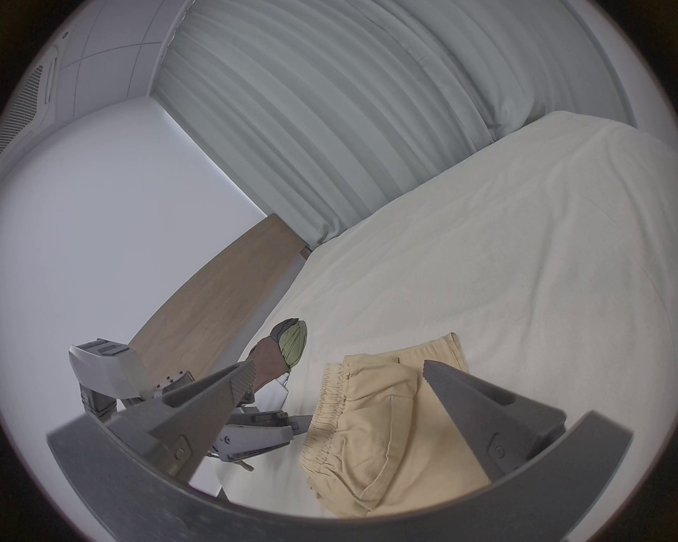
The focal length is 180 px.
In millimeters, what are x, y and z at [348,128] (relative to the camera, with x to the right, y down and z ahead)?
(58, -821, 887)

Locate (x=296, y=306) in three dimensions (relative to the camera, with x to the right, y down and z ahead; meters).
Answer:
(-0.192, 0.162, 0.830)

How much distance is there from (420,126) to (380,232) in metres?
0.661

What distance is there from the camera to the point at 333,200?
1242 millimetres

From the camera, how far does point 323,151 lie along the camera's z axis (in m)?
1.009

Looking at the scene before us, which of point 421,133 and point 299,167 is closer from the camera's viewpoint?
point 421,133

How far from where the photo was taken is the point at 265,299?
3.662ft

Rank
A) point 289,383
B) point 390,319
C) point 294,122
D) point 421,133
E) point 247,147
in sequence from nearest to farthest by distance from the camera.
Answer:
point 390,319, point 289,383, point 421,133, point 294,122, point 247,147

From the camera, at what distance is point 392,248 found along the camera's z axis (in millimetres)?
612

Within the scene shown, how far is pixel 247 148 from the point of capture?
1.098 m

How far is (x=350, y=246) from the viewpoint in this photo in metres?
0.950

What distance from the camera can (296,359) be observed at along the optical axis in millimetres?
509

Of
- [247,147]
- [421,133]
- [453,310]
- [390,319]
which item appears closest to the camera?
[453,310]

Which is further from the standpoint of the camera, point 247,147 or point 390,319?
point 247,147

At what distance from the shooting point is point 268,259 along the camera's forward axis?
1.245m

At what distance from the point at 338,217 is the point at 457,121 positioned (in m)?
0.970

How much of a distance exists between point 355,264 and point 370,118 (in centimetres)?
83.0

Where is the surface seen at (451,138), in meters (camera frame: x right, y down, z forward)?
(0.625, -0.731, 0.768)

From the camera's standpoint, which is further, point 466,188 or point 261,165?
point 261,165

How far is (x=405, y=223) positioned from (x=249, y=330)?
3.230 feet

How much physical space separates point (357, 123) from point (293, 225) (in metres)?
0.860

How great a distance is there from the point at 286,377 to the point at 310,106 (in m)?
1.348

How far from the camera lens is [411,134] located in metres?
0.816
